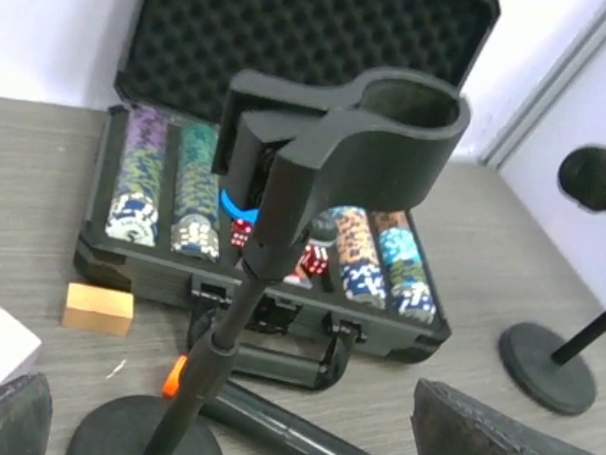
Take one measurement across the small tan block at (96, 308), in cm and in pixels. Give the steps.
Real size ≈ 4.9 cm
Edges: (66, 303), (131, 315)
Apparent size = √((131 − 66)² + (315 − 303)²) = 66 px
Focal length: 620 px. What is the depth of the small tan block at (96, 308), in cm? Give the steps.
Depth = focal length × real size / apparent size = 620 × 4.9 / 66 = 46.0 cm
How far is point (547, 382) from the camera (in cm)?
63.6
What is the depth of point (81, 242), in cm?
46.7
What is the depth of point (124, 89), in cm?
59.5
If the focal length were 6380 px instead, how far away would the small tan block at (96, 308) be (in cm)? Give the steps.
Depth = focal length × real size / apparent size = 6380 × 4.9 / 66 = 473.7 cm
